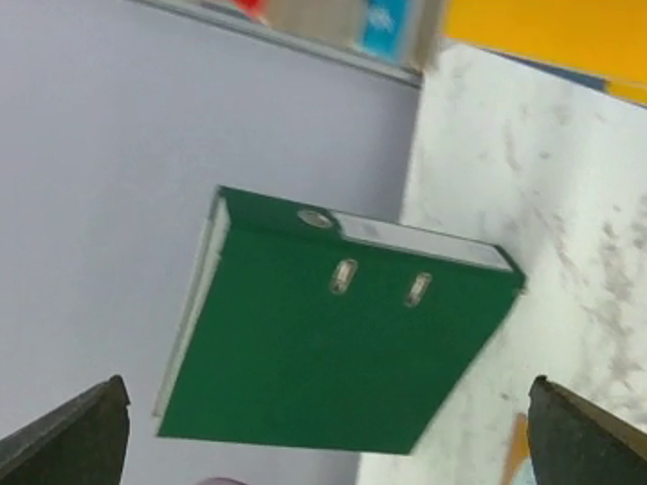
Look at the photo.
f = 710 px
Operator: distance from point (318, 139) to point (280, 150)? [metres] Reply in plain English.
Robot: Measured in 3D, the distance from point (318, 139) to point (280, 150) is 0.06 metres.
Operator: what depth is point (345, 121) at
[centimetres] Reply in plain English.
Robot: The distance from the camera to point (345, 121) is 101 centimetres.
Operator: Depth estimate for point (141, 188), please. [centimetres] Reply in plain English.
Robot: Point (141, 188) lies at roughly 91 centimetres from the camera.
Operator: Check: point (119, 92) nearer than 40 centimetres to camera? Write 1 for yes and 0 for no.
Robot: 0
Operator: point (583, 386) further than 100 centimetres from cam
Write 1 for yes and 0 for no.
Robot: 0
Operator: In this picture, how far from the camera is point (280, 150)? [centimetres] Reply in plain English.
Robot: The camera is separated from point (280, 150) by 97 centimetres.
